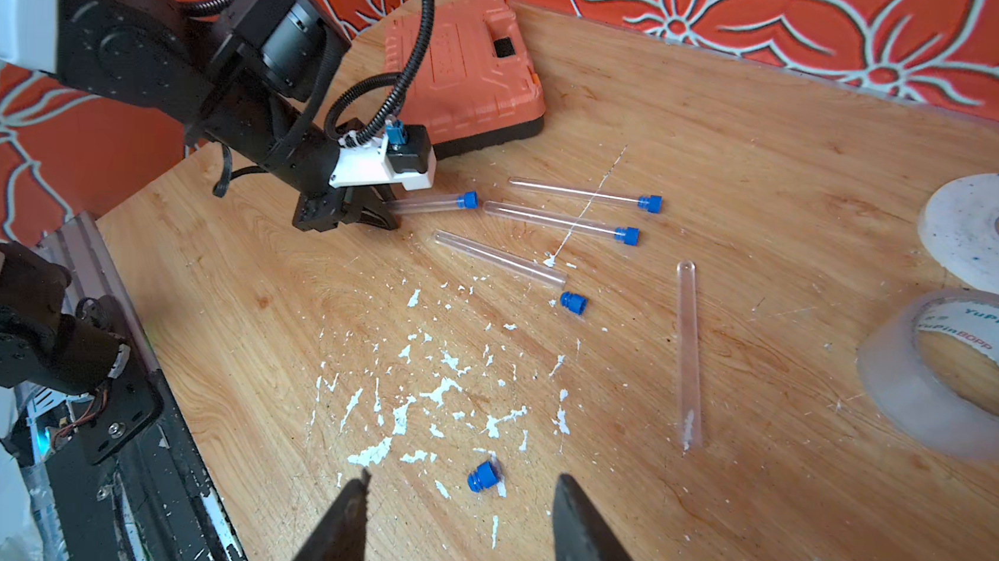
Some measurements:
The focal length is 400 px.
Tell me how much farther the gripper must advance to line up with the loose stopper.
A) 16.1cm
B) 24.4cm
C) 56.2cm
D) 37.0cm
B) 24.4cm
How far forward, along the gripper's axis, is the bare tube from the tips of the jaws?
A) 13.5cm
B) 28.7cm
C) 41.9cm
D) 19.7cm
D) 19.7cm
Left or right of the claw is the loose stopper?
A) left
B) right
B) right
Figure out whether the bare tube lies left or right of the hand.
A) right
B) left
A) right
